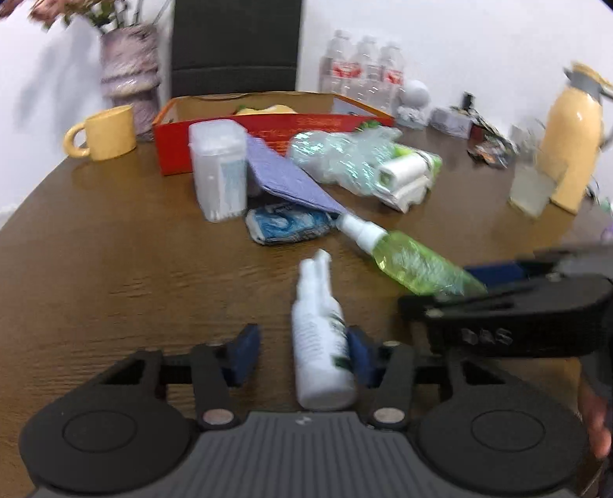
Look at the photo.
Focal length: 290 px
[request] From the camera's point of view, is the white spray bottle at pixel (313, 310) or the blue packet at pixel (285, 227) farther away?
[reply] blue packet
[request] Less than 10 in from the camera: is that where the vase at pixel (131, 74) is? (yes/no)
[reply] no
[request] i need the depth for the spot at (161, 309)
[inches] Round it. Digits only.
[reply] 7
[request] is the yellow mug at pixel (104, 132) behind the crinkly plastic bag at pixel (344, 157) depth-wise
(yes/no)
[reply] yes
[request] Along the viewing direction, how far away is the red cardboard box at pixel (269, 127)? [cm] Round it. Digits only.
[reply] 34
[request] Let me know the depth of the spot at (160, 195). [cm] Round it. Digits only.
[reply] 30
